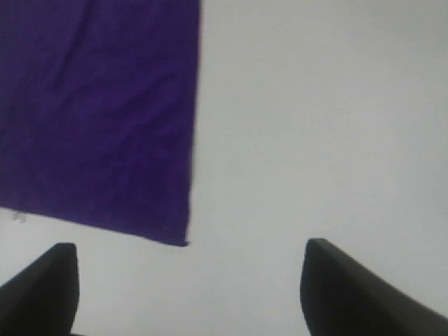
For the next grasp on the towel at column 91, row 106, shift left or shift right?
left
How far to go forward till I'm level with the towel?
32.1 cm
